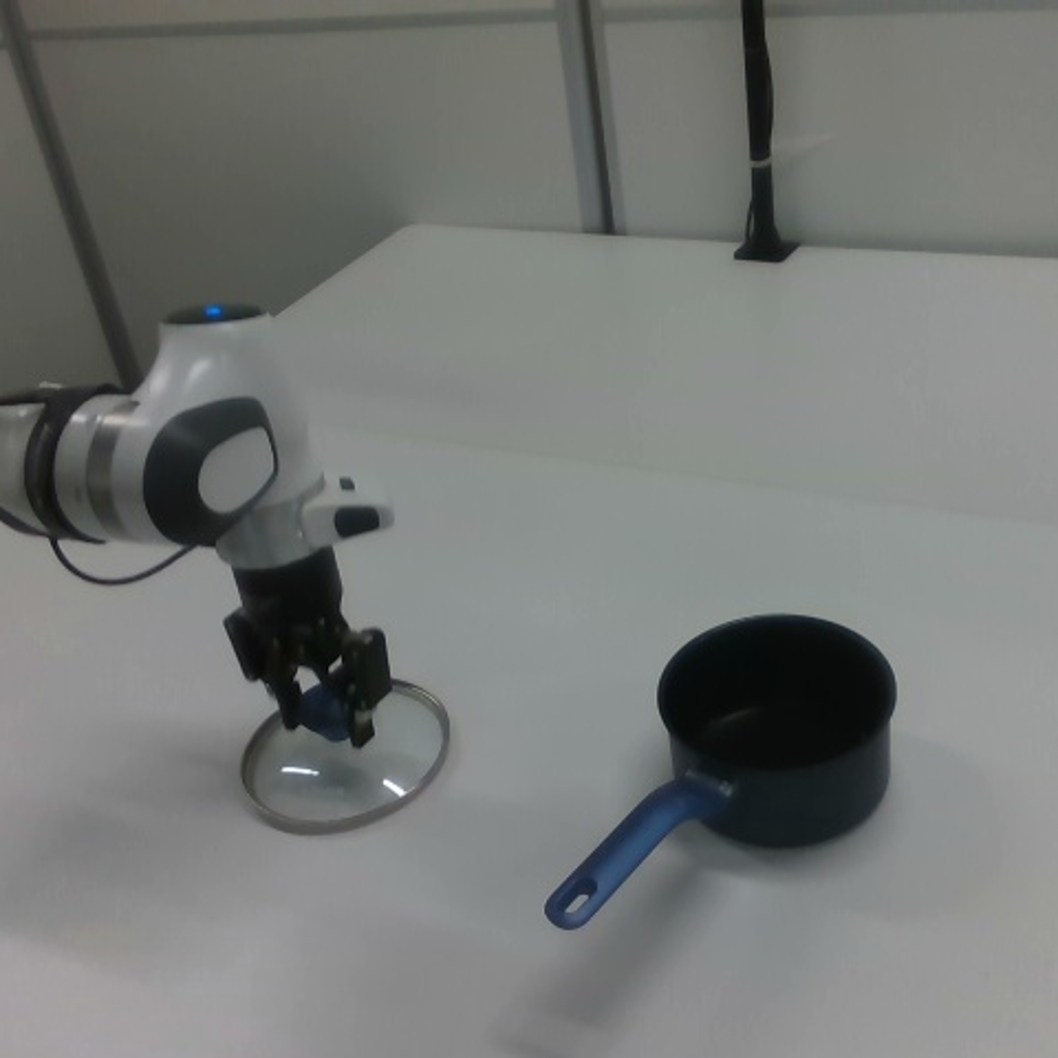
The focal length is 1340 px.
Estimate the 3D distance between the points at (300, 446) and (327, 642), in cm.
15.4
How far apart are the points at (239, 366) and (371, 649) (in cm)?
23.6
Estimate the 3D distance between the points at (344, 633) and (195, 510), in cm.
19.5
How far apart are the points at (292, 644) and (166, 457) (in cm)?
24.2
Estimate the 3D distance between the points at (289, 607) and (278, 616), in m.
0.011
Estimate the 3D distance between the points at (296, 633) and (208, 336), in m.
0.250
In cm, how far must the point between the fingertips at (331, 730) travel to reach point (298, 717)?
3.4
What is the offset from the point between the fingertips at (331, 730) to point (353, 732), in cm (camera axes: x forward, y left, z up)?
-3.3, -2.3, 0.3
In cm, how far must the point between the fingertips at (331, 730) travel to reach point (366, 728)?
4.9
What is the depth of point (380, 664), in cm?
100.6
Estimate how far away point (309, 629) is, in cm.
100.1
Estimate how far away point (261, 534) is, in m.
0.937
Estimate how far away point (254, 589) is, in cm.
96.9
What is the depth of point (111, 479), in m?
0.828
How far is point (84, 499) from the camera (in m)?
0.842
